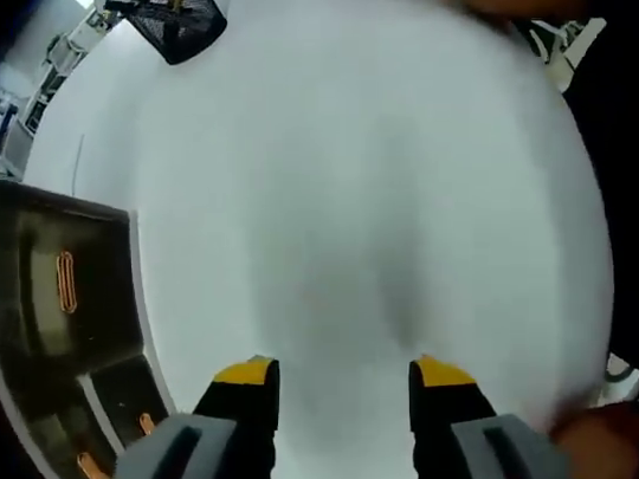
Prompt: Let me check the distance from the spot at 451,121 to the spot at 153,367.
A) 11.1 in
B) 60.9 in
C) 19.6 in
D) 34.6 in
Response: A

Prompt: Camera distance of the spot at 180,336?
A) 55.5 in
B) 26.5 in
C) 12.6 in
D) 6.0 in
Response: D

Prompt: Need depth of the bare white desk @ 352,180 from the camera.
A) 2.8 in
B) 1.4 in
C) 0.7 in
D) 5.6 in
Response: D

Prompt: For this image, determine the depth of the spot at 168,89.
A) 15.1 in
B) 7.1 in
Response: B

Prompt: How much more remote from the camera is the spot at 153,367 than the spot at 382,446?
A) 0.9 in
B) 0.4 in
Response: A

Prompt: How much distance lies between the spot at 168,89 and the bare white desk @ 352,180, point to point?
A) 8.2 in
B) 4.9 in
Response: A

